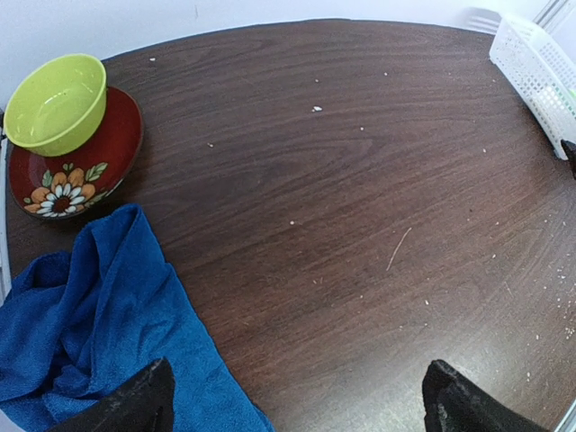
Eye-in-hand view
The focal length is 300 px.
**Estimate how far from the lens the point at column 482, row 102 is. (Unit: centimetres)**
41

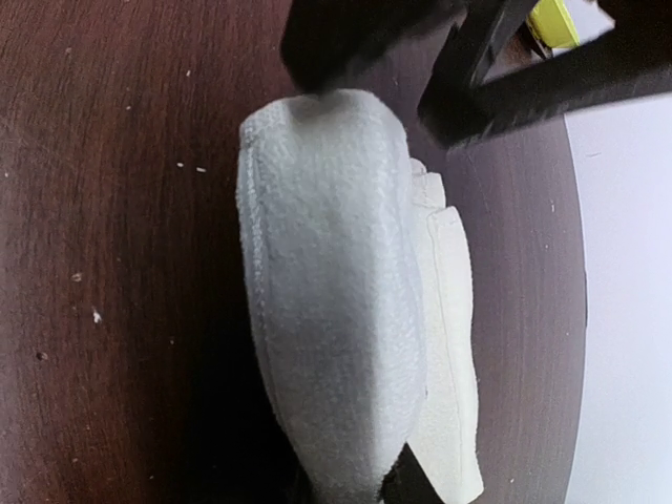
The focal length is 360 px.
**Estimate how far from the lens the point at column 155, row 272 is. (Unit: centimetres)**
8

